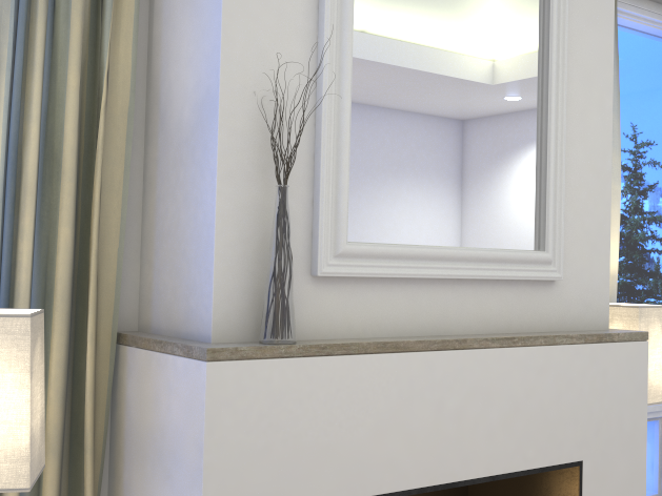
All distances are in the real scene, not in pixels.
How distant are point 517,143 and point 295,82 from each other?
721 mm

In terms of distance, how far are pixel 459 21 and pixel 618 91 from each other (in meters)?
1.10

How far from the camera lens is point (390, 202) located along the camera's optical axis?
2289mm

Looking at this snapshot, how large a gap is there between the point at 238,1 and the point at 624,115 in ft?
6.58

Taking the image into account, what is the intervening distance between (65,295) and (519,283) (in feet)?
3.90

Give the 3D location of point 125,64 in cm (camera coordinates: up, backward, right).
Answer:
(44, -226, -48)

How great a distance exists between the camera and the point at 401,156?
2308 millimetres

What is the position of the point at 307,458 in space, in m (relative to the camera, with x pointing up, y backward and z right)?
(-0.46, -2.04, -0.05)

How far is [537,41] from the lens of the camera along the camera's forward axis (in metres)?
2.59

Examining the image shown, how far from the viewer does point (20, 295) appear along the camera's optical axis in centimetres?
208

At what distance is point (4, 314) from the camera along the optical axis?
1736 millimetres

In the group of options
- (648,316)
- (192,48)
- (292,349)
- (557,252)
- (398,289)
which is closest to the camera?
(292,349)

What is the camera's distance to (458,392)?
2.29 m

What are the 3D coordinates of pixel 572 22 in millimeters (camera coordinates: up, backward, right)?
(664, -2685, 708)

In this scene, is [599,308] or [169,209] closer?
[169,209]

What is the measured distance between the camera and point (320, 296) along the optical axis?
218cm

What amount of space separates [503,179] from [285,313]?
0.82 meters

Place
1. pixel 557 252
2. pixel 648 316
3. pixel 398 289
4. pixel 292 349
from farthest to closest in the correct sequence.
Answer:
pixel 648 316 > pixel 557 252 > pixel 398 289 > pixel 292 349

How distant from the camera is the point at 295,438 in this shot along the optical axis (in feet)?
6.64

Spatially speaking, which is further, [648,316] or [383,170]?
[648,316]

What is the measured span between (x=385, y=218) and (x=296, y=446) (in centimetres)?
60

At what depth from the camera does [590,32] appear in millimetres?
2734

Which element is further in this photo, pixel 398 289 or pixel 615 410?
pixel 615 410
